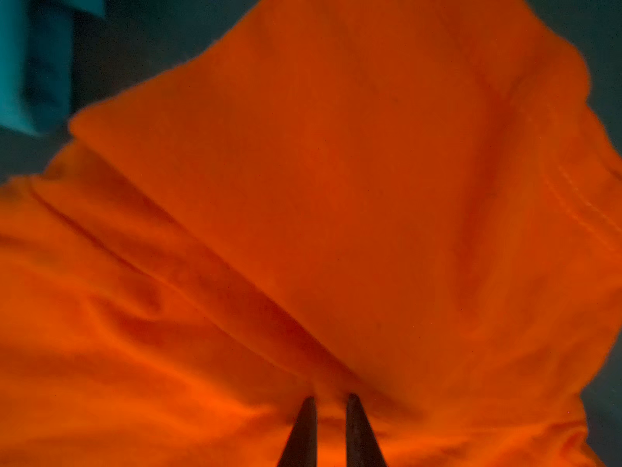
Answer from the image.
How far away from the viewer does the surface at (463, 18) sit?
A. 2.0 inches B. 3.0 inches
B
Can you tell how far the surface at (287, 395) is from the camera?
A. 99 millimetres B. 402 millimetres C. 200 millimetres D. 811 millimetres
A
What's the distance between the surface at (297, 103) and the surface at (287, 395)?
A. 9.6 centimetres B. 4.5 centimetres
A
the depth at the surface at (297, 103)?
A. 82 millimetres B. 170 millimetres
A
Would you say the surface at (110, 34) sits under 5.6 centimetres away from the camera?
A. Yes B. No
B
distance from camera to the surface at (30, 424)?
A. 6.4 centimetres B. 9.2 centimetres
B
